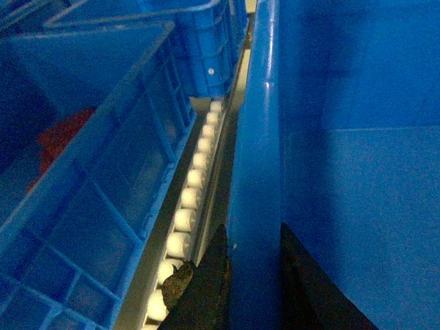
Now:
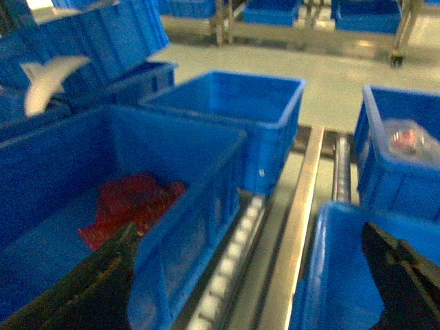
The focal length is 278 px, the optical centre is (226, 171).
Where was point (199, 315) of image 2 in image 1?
[174, 230]
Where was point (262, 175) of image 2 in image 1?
[211, 73]
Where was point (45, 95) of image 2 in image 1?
out of view
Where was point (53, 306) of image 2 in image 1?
on the gripper
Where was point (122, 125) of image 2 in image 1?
[34, 58]
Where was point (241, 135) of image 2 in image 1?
[168, 26]
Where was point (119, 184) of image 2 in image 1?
[59, 127]
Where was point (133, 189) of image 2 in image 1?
[75, 128]
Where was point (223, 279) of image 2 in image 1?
[192, 190]
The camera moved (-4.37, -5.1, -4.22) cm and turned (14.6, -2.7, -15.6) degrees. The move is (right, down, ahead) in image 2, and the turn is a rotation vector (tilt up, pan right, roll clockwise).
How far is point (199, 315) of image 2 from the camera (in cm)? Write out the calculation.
In image 1: (174, 230)
Lens distortion: small
Without the rotation = (174, 230) rotated by (-14.6, 2.7, 15.6) degrees = (158, 292)
Disparity in x = 158 − 199 = -41 px
Pixels from centre = 158 − 226 = -68 px
Depth = (focal length × move right − pixels from centre × move ahead) ÷ disparity = (278 × (-4.37) − (-68) × (-4.22)) ÷ (-41) = (-1214.86 − 286.96) ÷ (-41) = -1501.82 ÷ (-41) = 36.6 cm
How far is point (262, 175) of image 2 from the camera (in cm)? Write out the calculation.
In image 1: (211, 73)
Lens distortion: small
Without the rotation = (211, 73) rotated by (-14.6, 2.7, 15.6) degrees = (241, 148)
Disparity in y = 148 − 175 = -27 px
Pixels from centre = 148 − 171 = -23 px
Depth = (focal length × move down − pixels from centre × move ahead) ÷ disparity = (278 × (-5.1) − (-23) × (-4.22)) ÷ (-27) = (-1417.8 − 97.06) ÷ (-27) = -1514.86 ÷ (-27) = 56.1 cm
